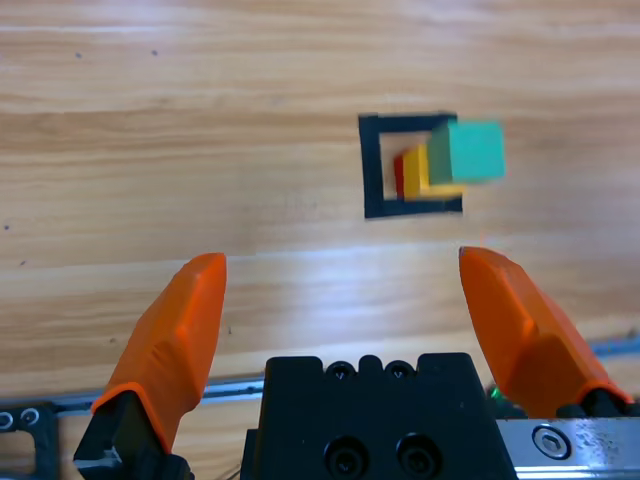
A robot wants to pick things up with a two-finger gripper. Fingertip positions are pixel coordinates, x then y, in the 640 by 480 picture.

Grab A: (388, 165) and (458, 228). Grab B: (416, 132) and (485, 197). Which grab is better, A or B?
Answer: B

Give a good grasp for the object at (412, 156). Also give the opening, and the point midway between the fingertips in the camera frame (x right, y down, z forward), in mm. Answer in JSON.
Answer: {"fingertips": [[453, 212], [455, 109]], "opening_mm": 81, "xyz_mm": [105, -63, 303]}

